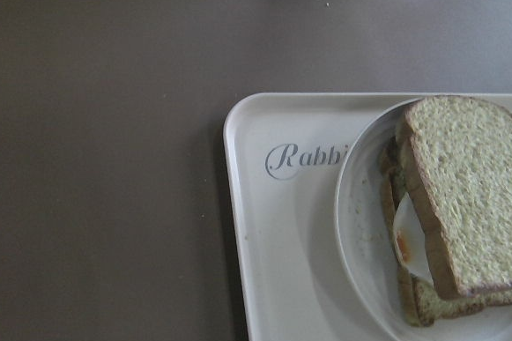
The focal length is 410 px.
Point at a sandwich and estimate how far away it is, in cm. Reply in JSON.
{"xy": [472, 171], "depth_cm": 29.9}
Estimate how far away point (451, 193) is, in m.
0.289
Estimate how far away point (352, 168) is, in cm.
31.7
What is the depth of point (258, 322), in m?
0.285
